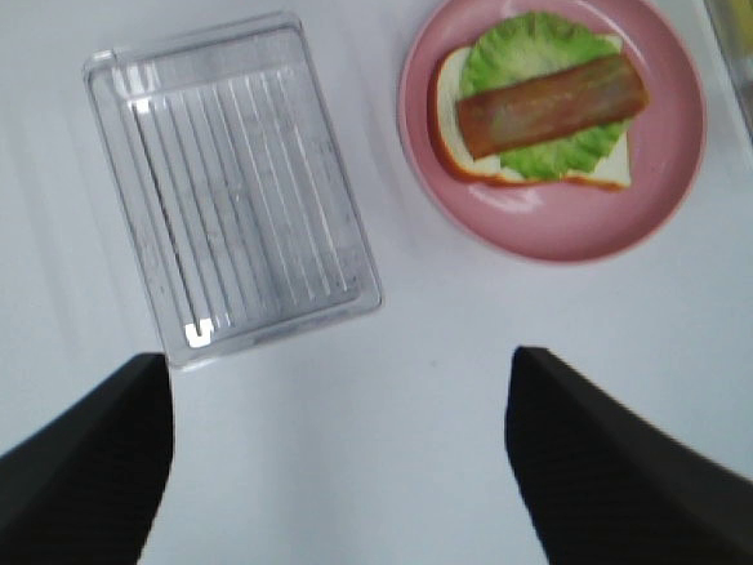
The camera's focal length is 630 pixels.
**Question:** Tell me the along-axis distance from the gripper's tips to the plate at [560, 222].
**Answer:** Looks like 0.308 metres.

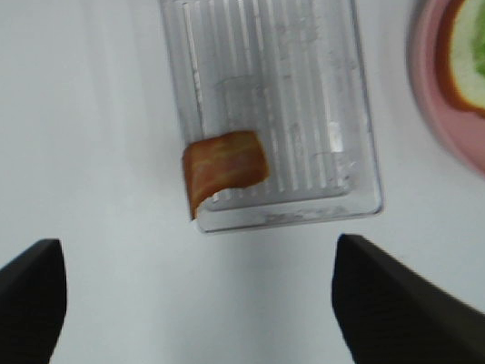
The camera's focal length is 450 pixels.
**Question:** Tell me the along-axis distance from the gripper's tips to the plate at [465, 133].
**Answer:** Looks like 0.230 metres.

